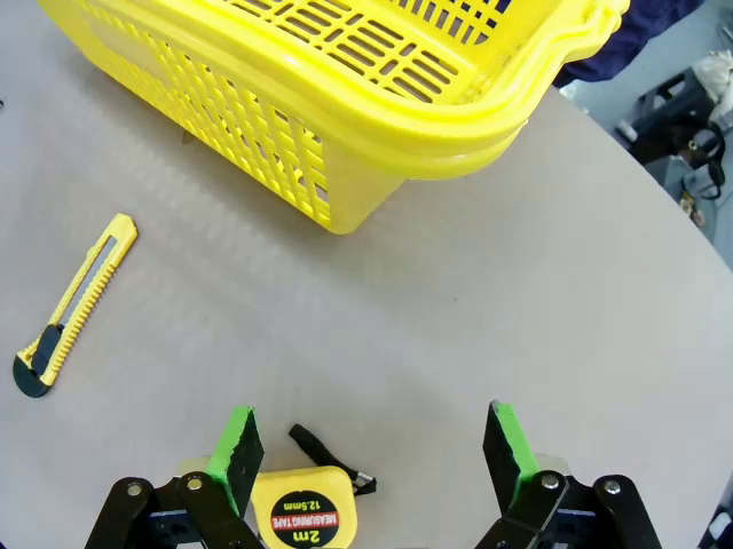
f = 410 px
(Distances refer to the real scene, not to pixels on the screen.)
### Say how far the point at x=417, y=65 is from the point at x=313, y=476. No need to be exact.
about 0.30 m

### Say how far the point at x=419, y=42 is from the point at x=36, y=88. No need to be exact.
about 0.34 m

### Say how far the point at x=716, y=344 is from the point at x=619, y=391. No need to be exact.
about 0.15 m

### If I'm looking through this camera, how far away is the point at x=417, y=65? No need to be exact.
about 0.30 m

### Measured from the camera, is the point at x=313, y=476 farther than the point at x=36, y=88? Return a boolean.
false

